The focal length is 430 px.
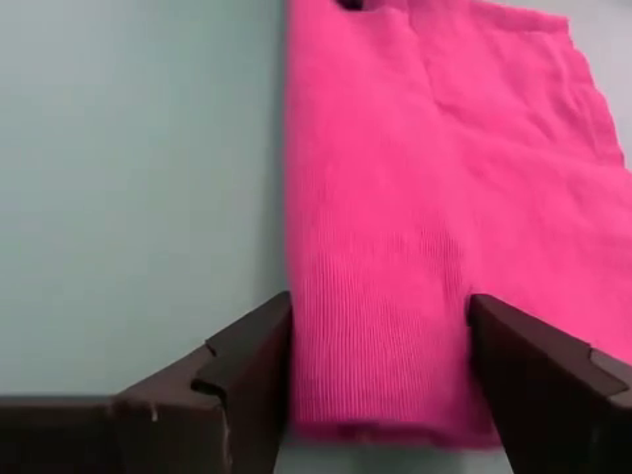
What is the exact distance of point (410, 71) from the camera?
15.4cm

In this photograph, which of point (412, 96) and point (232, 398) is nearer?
point (232, 398)

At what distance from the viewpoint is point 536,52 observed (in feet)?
0.61

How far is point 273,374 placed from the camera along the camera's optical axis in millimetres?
83

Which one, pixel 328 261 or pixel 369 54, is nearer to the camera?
pixel 328 261

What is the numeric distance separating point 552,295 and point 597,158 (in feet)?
0.24

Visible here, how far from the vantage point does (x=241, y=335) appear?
0.260 ft

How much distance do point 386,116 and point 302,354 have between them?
8.0 cm

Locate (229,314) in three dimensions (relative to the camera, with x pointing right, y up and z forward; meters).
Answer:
(-0.022, -0.020, 0.110)

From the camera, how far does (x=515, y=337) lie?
0.08 metres

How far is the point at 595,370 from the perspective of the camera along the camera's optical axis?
0.06 metres

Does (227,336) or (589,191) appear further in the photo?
(589,191)

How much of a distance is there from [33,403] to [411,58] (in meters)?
0.16

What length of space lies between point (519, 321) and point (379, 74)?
0.10 metres

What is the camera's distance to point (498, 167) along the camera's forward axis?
5.83 inches

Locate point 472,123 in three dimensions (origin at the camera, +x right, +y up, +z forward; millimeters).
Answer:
(59, 43, 157)

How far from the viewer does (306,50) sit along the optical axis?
0.457 feet
